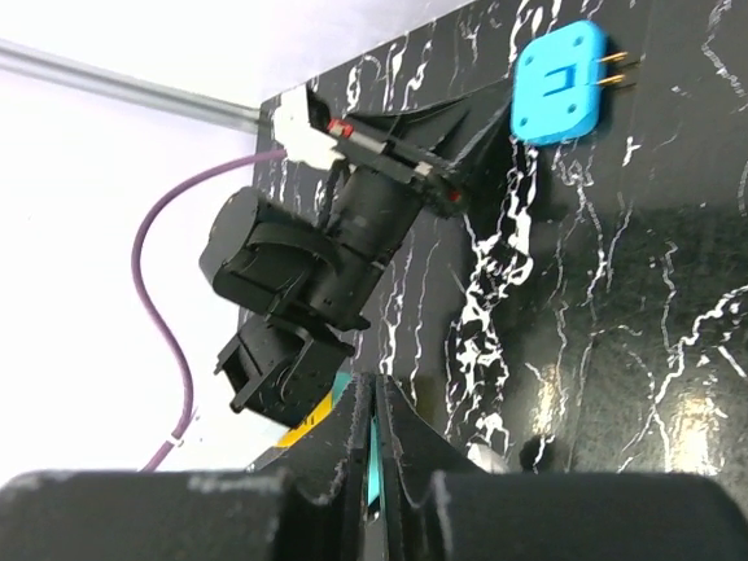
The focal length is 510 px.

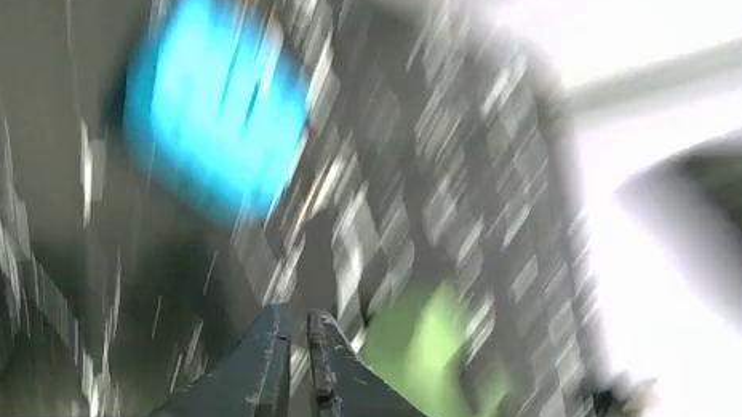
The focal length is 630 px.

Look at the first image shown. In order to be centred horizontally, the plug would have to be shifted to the left.
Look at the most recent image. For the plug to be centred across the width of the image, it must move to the right.
